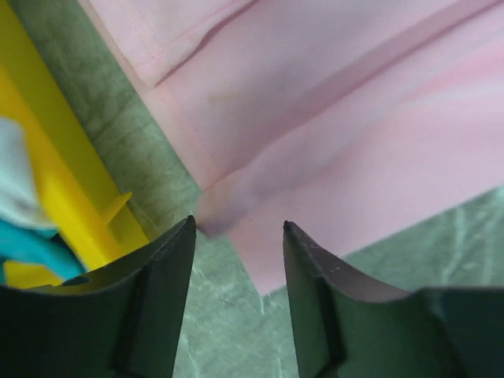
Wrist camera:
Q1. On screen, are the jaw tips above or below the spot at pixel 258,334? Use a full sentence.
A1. In the 2D image, the jaw tips are above the spot at pixel 258,334.

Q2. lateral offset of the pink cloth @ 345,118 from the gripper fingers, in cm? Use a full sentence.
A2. The TCP must translate sideways to align with the pink cloth @ 345,118, by 5.7 centimeters to the right.

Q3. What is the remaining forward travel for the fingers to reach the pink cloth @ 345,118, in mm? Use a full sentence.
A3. For the fingertips to be even with the pink cloth @ 345,118, the arm must advance 57 millimeters.

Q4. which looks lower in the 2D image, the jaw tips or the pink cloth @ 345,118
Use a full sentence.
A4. In the 2D image, the jaw tips appear lower than the pink cloth @ 345,118.

